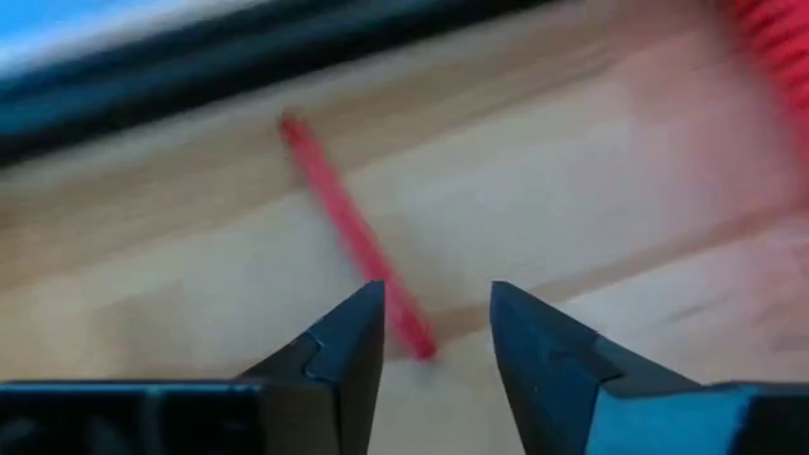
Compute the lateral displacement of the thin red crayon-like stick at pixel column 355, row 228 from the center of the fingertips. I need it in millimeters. Left: 27 mm
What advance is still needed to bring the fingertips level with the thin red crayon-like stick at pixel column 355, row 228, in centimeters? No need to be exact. Approximately 3 cm
